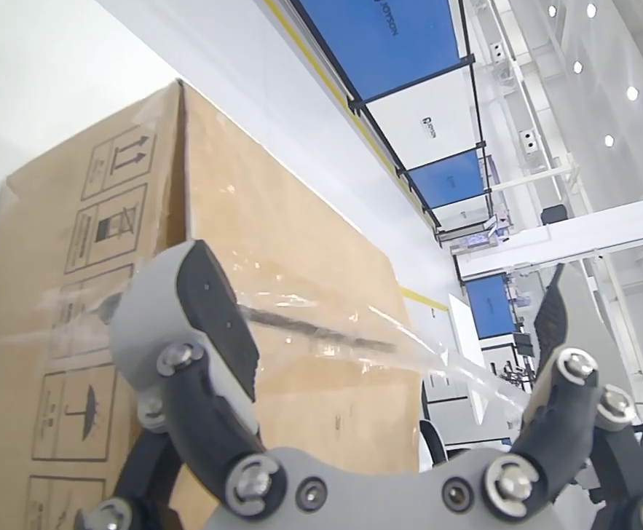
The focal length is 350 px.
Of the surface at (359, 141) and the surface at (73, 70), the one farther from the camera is the surface at (359, 141).
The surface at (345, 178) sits 2.63 m from the camera.
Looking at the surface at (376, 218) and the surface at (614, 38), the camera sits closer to the surface at (376, 218).
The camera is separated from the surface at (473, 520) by 0.05 m.
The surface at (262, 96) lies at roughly 1.82 m from the camera.
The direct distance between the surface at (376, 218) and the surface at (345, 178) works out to 0.61 m.
